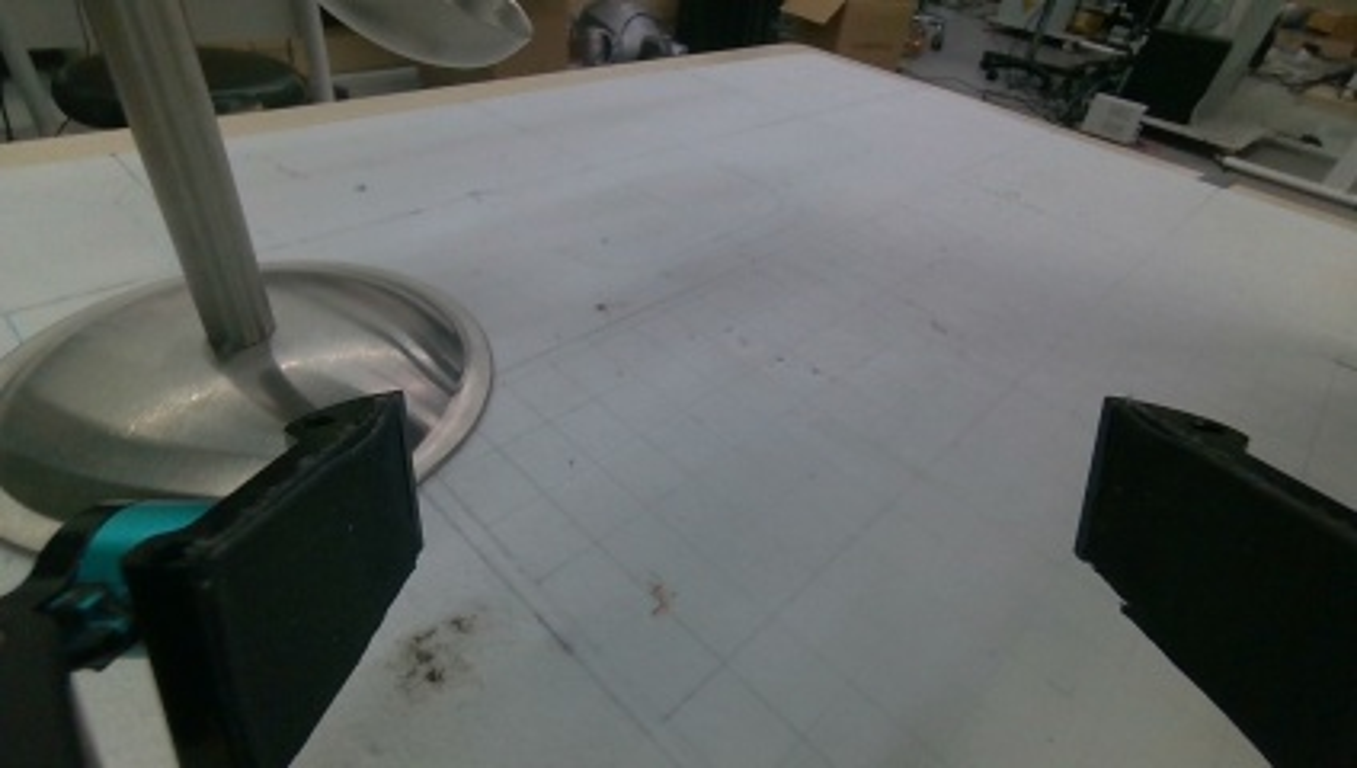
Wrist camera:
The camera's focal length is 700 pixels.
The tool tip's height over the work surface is 80 millimetres.
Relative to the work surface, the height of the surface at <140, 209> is 0 millimetres.
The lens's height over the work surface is 153 millimetres.
